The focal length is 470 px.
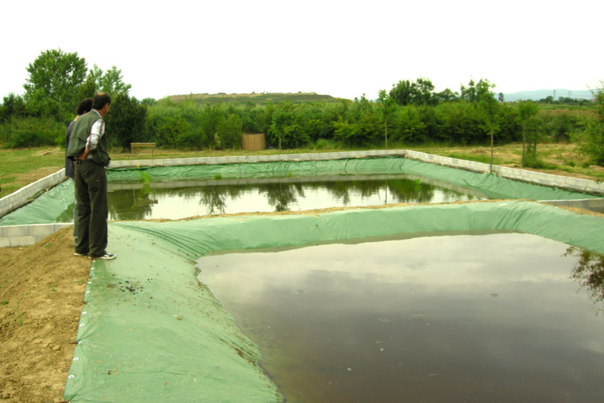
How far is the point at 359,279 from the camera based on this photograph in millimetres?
5633

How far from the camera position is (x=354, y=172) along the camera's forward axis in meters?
16.9

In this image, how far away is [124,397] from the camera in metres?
2.60

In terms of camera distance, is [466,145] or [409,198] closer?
[409,198]

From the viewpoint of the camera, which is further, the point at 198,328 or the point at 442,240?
the point at 442,240

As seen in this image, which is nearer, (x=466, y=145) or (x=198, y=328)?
(x=198, y=328)

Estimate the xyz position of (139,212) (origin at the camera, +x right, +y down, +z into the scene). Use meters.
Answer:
(-3.48, 0.24, 10.09)

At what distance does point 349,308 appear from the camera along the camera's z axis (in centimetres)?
476

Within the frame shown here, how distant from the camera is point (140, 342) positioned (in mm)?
3170

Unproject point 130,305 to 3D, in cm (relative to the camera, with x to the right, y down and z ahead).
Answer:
(-137, 83, 378)

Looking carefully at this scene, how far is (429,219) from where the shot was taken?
8062 mm

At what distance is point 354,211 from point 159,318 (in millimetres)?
4779

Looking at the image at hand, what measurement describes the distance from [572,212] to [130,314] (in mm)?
7060

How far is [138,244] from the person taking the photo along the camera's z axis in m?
5.60

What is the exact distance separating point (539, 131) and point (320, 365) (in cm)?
2310

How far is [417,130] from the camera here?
73.9 feet

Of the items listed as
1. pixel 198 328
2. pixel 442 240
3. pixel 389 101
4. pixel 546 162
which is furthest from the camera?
pixel 389 101

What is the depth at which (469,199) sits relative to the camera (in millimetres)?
11141

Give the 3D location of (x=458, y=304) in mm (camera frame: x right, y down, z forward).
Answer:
(1619, 1061, 4883)

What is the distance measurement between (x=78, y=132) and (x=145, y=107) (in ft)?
63.3

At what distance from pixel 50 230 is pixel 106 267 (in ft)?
10.0

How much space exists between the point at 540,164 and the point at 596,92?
431cm

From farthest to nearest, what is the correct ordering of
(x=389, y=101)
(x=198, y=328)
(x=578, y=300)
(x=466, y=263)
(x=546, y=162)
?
(x=389, y=101), (x=546, y=162), (x=466, y=263), (x=578, y=300), (x=198, y=328)
